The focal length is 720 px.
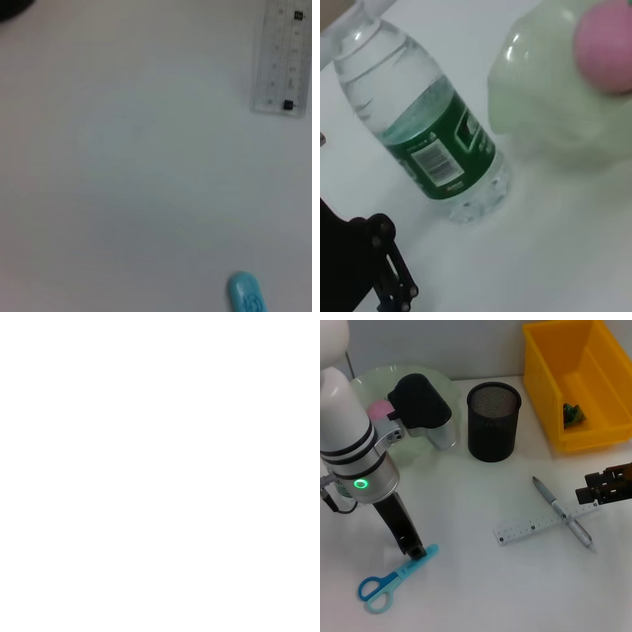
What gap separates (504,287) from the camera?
42.5 centimetres

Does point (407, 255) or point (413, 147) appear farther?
point (407, 255)

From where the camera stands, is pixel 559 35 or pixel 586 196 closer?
pixel 586 196

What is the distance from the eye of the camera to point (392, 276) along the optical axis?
15.45 inches

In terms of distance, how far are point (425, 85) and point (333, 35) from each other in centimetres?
6.1

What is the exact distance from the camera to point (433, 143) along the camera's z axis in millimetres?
446

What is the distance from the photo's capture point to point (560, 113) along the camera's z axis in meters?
0.501

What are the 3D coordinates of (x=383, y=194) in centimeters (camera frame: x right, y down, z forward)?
(-7.5, 3.2, 58.0)

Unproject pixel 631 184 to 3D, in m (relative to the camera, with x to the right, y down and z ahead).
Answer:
(0.093, 0.017, 0.429)

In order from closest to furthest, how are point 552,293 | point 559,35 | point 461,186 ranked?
point 552,293 → point 461,186 → point 559,35

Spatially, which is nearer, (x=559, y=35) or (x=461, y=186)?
(x=461, y=186)

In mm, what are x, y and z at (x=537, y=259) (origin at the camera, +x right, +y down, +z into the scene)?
(37, 62, 427)

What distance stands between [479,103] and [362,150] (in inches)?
5.05

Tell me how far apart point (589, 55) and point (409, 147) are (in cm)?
13.4

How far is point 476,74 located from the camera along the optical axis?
0.646 metres

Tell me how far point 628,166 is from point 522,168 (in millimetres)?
86

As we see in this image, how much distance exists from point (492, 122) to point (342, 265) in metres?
0.156

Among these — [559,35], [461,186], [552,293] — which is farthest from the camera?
[559,35]

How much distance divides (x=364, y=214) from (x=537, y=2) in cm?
26.6

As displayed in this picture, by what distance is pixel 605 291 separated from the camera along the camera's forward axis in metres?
0.380

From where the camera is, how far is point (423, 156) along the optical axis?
450mm

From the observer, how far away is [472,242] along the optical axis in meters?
0.473

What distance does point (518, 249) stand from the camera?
0.442 meters
